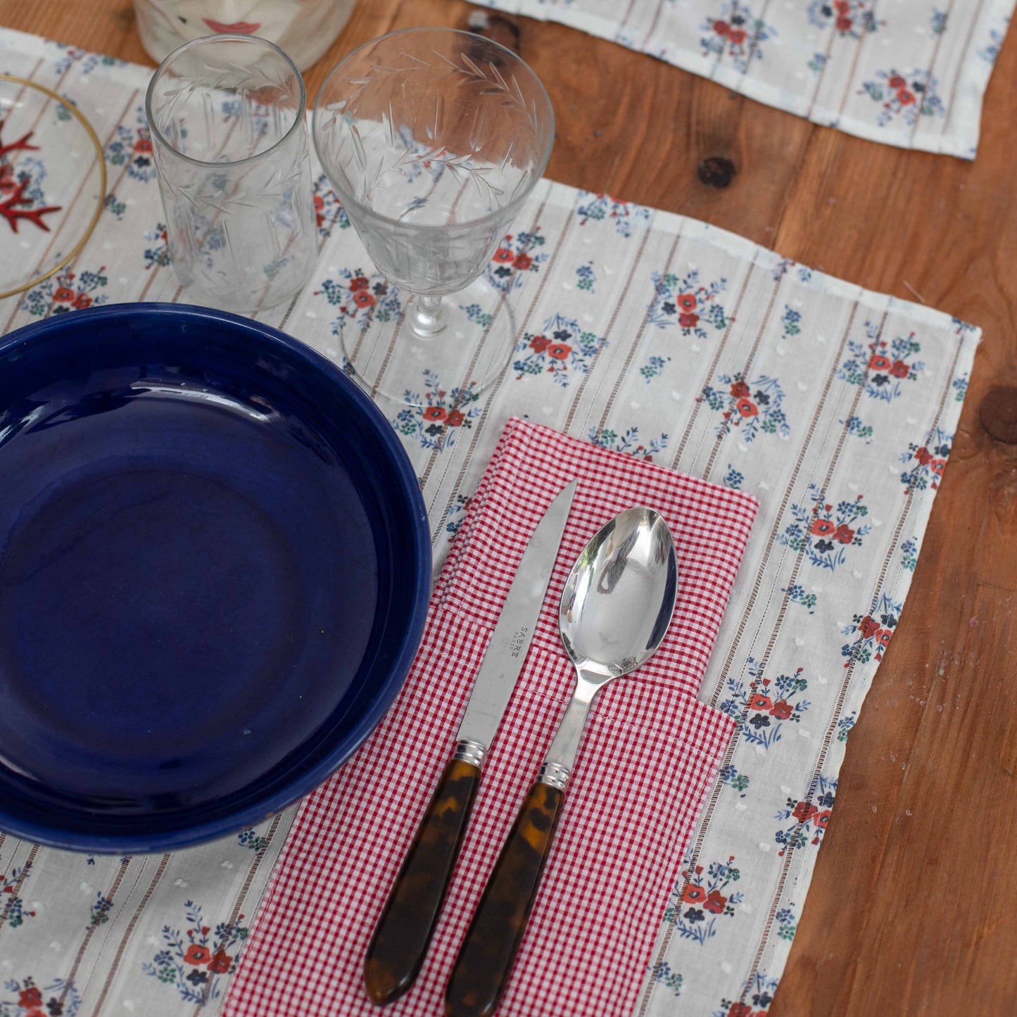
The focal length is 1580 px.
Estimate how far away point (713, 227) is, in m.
0.671
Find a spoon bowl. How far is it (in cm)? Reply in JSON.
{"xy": [619, 596], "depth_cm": 58.4}
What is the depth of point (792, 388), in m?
0.647
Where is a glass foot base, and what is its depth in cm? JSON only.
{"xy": [434, 355], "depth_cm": 64.2}
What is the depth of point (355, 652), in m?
0.566
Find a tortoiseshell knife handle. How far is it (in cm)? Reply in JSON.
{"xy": [421, 887], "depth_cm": 53.8}
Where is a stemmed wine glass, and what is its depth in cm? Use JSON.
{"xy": [432, 203], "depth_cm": 62.8}
